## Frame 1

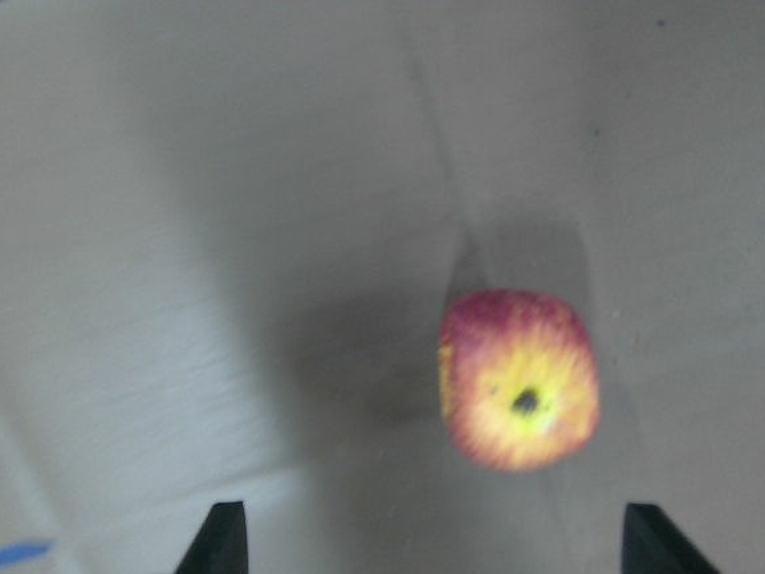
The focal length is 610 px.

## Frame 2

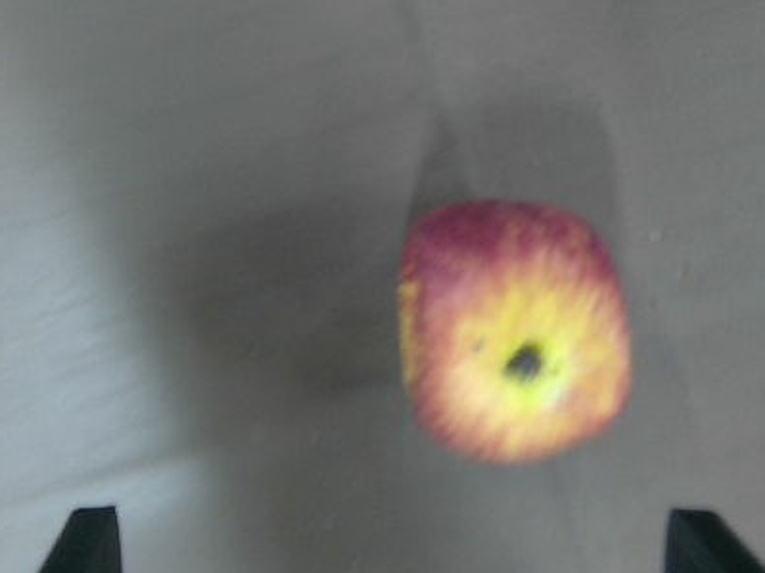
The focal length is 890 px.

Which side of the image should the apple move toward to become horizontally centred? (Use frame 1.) Left
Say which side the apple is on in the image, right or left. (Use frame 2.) Right
